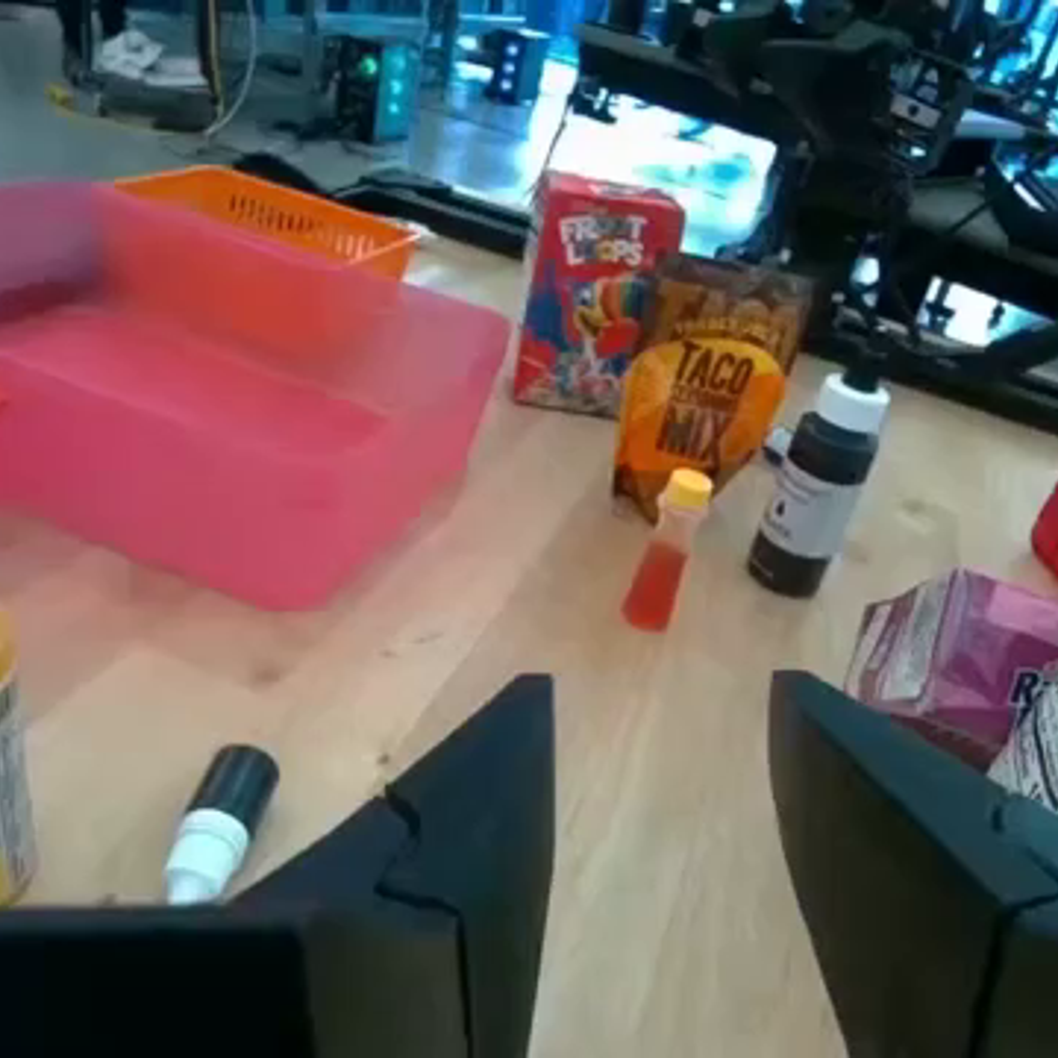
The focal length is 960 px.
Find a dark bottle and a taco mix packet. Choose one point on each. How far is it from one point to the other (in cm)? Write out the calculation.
Dark bottle: pixel (833, 445), depth ≈ 38.5 cm
Taco mix packet: pixel (727, 318), depth ≈ 41.6 cm
Offset across the image ≈ 6.9 cm
Depth offset = 41.6 - 38.5 = 3.1 cm
Straight-line distance = sqrt(offset across the image^2 + depth offset^2) = sqrt(6.9^2 + 3.1^2) = 7.6 cm
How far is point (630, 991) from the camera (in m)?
0.241
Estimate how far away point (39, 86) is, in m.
4.184
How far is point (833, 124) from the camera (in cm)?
50.8
